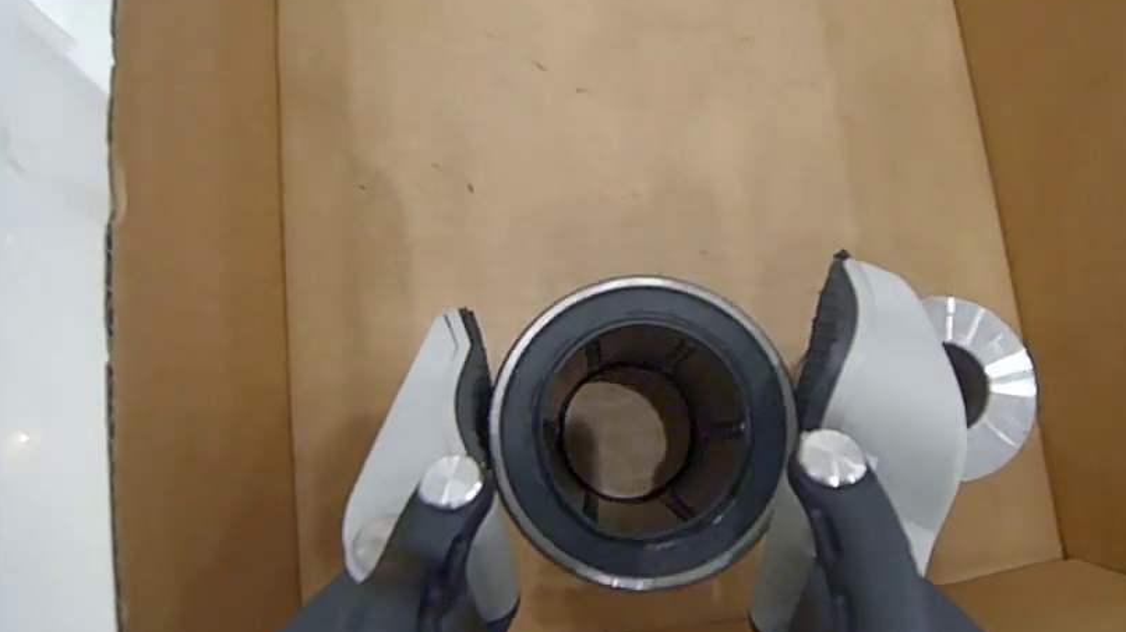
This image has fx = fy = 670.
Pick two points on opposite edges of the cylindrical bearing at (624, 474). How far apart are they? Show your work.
Physical size ~ 5.0 cm
Edge pixels: (591, 581), (684, 284)
Apparent size = sqrt((684 - 591)**2 + (581 - 284)**2) = 311 px
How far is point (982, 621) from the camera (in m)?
0.150
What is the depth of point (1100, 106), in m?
0.157
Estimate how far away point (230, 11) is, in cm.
16.0
